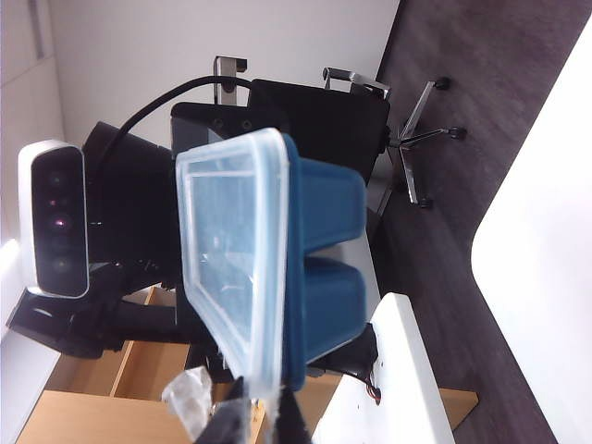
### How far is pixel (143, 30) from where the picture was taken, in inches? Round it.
122 inches.

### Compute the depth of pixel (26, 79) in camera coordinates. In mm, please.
2976 millimetres.

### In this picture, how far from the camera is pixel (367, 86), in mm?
2289 millimetres.

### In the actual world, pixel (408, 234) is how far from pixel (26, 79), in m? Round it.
2.83 metres.

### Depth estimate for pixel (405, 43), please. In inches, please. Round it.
119 inches.

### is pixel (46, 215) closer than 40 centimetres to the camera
Yes.

